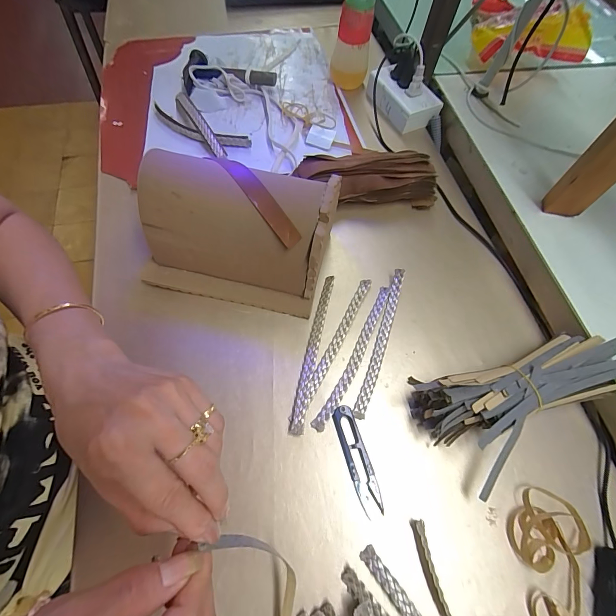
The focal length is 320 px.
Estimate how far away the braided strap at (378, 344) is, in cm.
36.9
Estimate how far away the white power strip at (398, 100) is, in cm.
54.4
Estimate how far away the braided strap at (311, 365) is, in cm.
36.2
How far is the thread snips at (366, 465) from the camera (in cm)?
31.6
